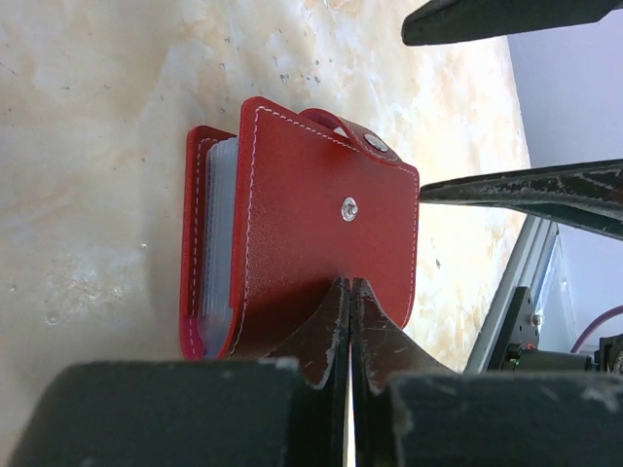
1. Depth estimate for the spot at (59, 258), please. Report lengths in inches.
About 4 in.
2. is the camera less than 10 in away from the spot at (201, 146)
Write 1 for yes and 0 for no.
1
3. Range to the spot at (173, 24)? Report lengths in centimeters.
About 13 cm.
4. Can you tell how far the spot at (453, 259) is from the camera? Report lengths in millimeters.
About 280 mm.
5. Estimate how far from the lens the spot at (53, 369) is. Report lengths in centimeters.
About 10 cm.
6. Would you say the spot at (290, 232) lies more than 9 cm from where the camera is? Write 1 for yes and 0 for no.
1
